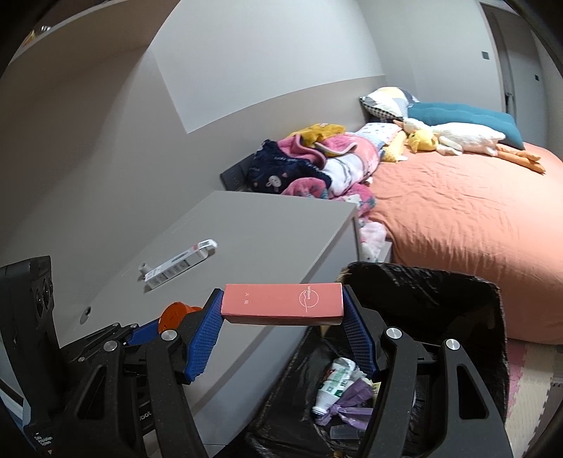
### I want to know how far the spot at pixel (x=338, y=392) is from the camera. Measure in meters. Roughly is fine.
0.34m

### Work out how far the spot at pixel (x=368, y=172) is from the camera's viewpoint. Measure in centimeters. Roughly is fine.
87cm

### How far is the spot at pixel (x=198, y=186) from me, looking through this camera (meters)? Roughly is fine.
0.65m

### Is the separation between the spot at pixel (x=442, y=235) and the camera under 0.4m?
nope

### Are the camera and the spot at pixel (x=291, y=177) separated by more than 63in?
nope

